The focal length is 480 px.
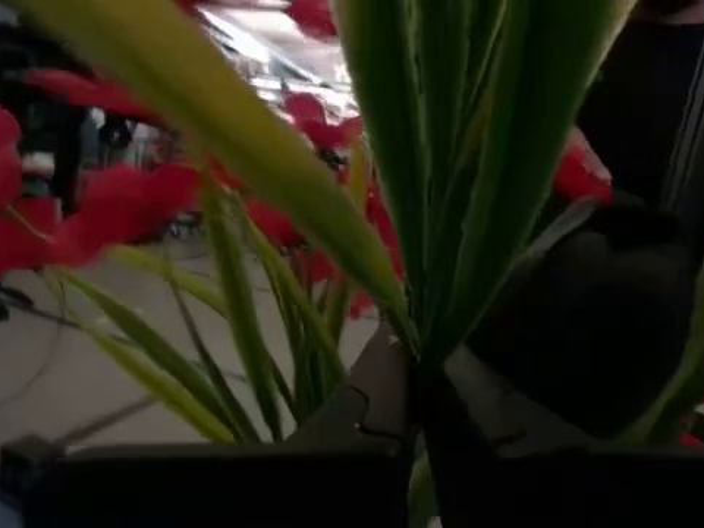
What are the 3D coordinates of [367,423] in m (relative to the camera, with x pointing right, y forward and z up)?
(0.002, 0.063, -0.021)

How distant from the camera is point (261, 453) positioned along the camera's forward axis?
0.035 meters

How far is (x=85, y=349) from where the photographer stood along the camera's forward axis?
8.915 feet

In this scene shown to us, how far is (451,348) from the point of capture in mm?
87

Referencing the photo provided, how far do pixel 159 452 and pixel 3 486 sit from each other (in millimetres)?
511

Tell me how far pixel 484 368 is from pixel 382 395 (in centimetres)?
2.1

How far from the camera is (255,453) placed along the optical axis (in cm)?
3.5

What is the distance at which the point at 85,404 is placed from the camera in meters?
2.159

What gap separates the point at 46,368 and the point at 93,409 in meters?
0.513

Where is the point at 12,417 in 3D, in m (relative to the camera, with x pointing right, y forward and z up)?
(-1.377, 1.979, -0.623)

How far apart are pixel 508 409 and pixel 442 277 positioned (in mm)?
26

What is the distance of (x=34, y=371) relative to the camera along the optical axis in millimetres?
2382

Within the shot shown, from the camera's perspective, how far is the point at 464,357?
0.087 m

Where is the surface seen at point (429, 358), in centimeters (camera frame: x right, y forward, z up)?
(1.4, 8.7, -1.8)

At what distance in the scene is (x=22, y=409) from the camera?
6.722 feet

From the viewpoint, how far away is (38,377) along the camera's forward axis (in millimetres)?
2340
